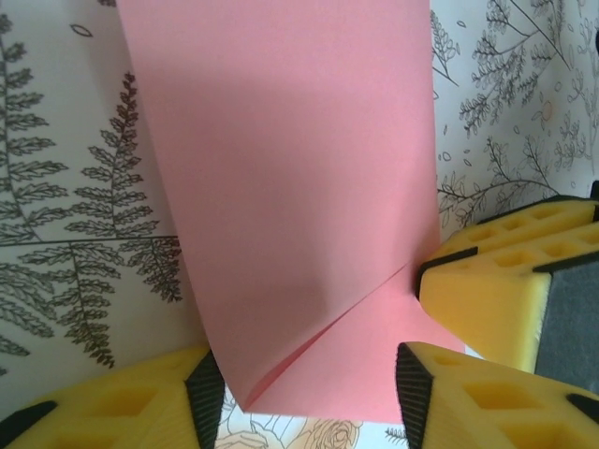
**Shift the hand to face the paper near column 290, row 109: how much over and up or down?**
Translate 0.005 m left and 0.058 m up.

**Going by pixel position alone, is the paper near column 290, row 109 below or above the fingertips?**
The paper near column 290, row 109 appears above the fingertips in the picture.

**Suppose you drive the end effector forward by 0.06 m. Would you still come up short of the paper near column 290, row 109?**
No.

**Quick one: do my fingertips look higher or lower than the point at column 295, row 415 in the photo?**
In the photo, the fingertips appear higher than the point at column 295, row 415.

